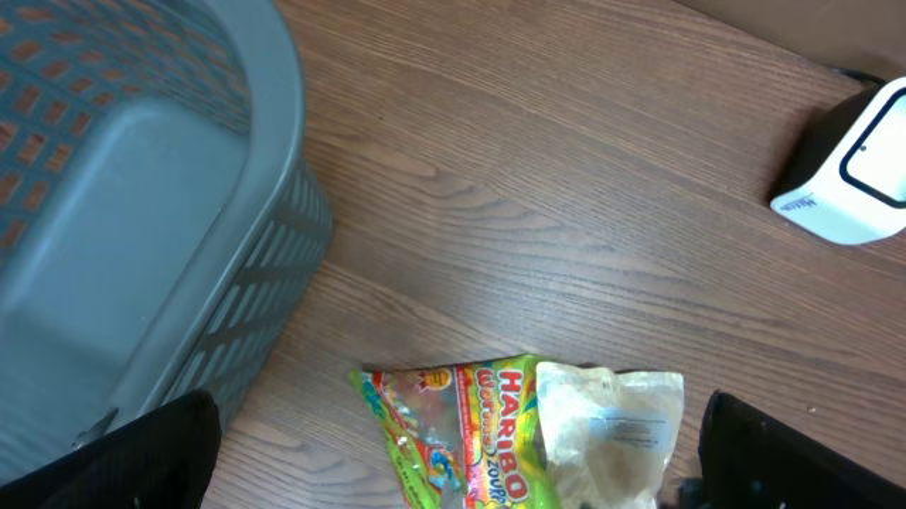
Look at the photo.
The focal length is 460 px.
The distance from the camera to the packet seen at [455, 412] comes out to 15 in.
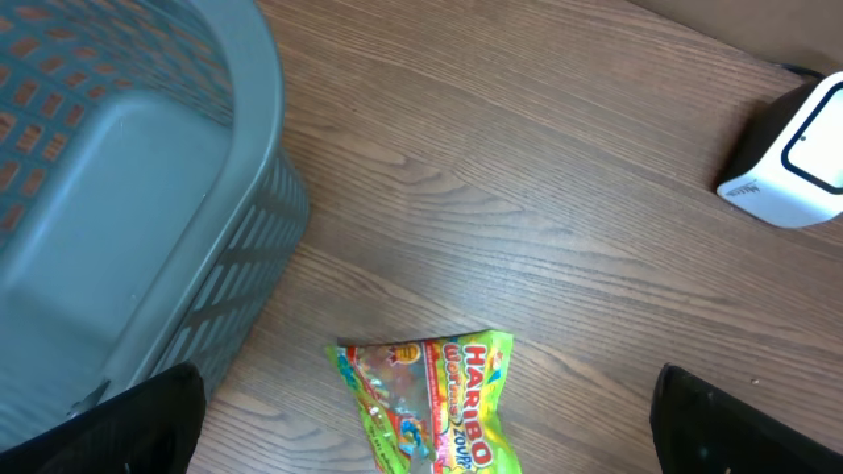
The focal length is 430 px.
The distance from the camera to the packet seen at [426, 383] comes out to 15 in.
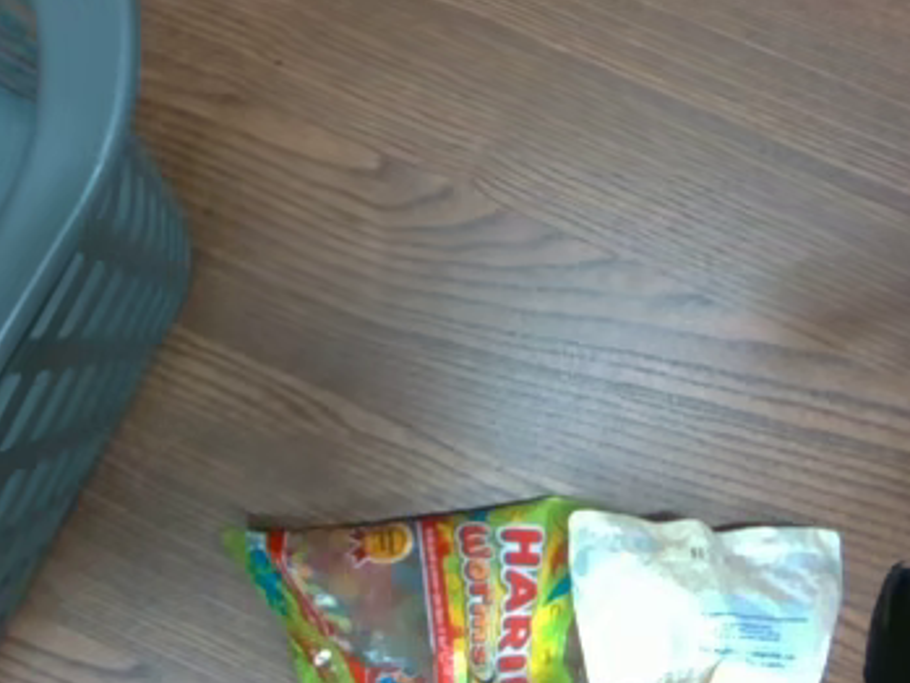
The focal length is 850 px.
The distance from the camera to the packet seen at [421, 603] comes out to 15 in.
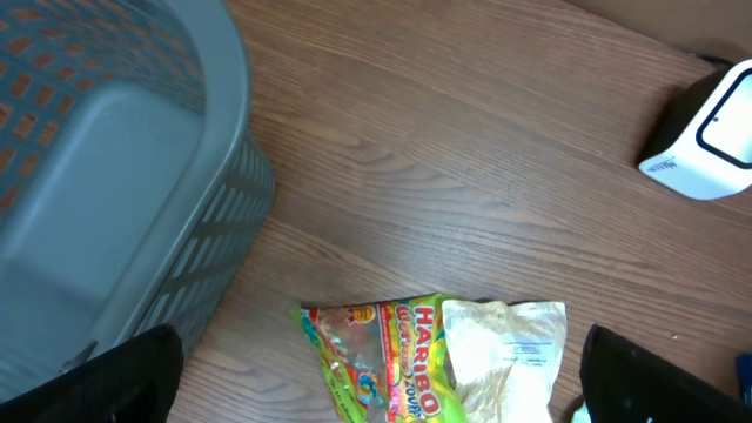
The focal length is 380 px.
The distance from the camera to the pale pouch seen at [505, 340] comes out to 15 in.
